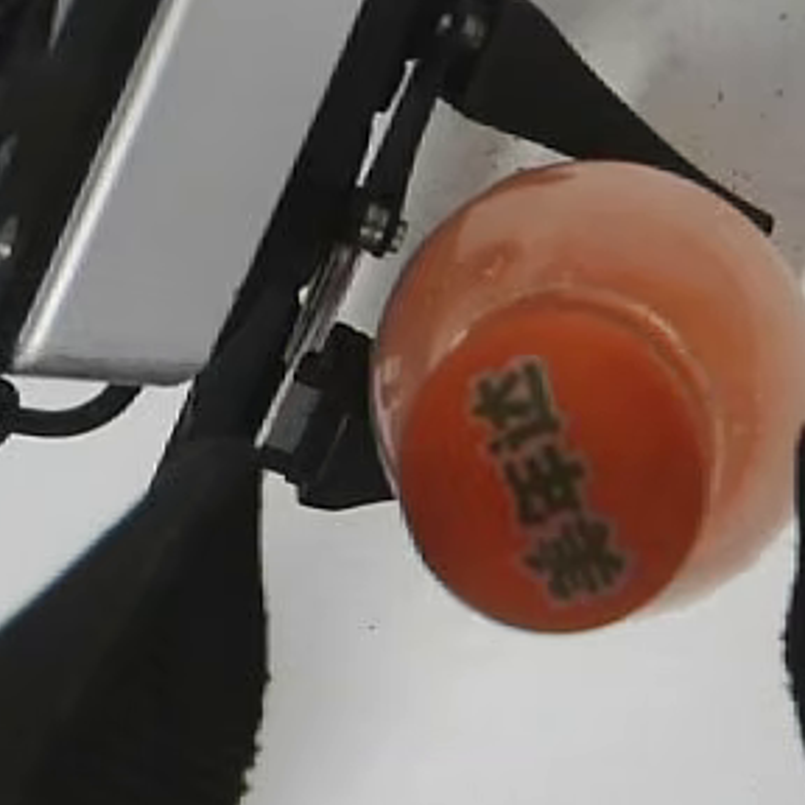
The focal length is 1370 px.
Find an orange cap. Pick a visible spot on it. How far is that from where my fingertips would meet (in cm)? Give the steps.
Where the fingertips would meet: at (529, 541), depth ≈ 12.1 cm
Orange cap: at (557, 431), depth ≈ 12.1 cm
Forward = object depth - fingertip depth = 12.1 - 12.1 = 0.0 cm
Right of the fingertips ≈ 0.2 cm
Down from the fingertips ≈ -1.0 cm
Straight-line distance = √(forward² + right² + down²) = √(0.0² + 0.2² + (-1.0)²) = 1.0 cm
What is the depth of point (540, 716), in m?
0.376
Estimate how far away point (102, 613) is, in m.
0.088
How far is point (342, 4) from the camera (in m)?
0.169
